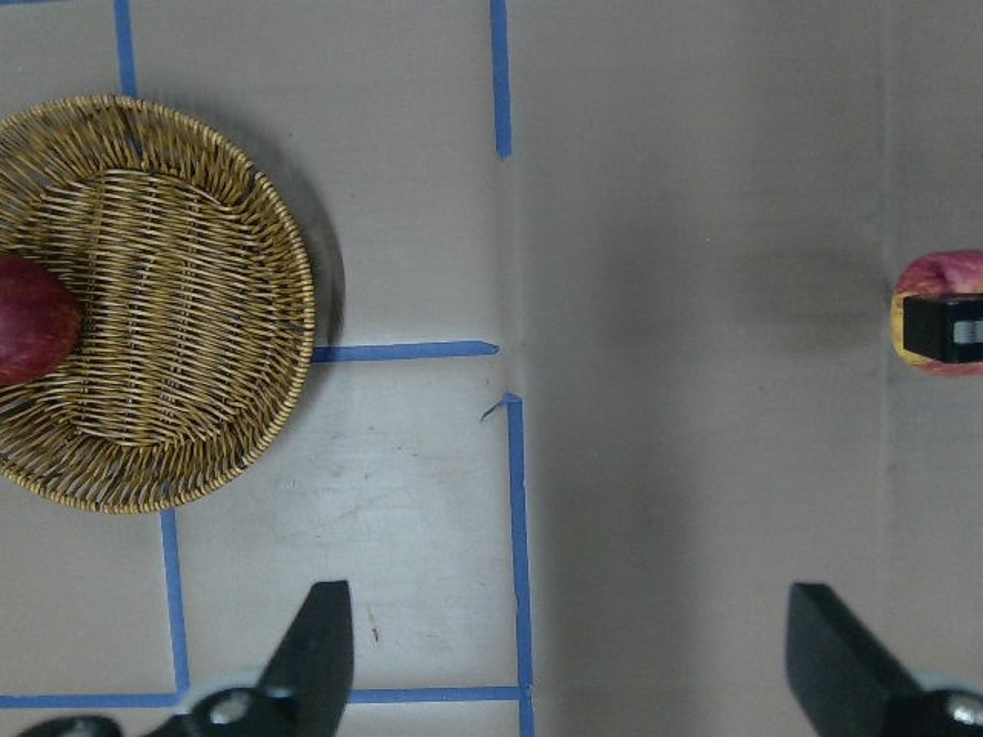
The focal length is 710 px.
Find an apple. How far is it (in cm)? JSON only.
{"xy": [39, 310], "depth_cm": 40.4}
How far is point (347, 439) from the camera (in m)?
0.466
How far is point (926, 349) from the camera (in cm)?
37.3
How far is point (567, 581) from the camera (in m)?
0.472
